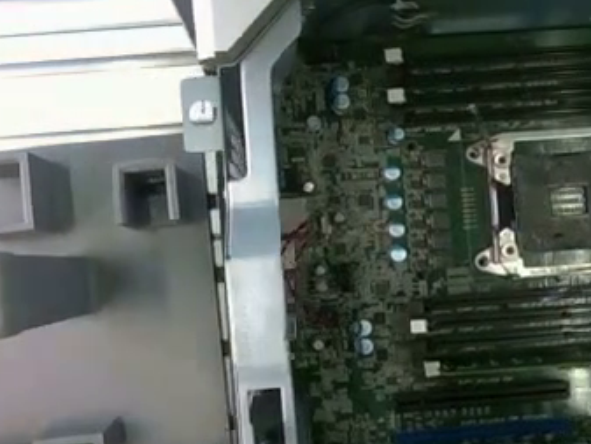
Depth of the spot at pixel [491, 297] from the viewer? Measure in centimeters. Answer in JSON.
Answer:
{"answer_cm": 35.4}
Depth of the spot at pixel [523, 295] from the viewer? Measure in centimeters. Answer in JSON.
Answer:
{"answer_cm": 35.6}
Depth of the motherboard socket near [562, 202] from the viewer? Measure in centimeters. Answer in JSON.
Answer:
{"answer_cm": 35.7}
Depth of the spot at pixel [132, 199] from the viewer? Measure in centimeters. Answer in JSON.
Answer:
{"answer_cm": 34.2}
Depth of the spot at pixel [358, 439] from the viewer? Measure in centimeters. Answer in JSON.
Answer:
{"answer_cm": 35.3}
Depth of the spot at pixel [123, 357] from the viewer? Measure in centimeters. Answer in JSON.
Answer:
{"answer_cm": 36.7}
